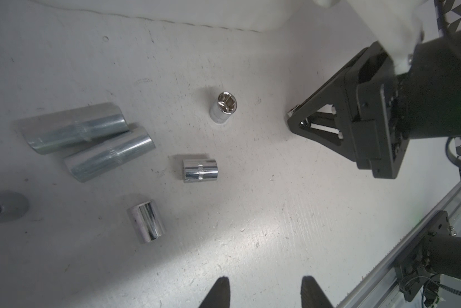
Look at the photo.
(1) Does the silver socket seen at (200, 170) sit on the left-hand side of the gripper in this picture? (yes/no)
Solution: Yes.
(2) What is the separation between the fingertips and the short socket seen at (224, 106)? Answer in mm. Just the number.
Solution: 116
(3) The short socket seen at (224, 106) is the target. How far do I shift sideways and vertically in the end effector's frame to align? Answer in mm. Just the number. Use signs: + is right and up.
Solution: [-22, 64]
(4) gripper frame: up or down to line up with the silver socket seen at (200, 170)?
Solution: up
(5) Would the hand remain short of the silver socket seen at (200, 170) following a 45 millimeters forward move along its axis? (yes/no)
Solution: Yes.
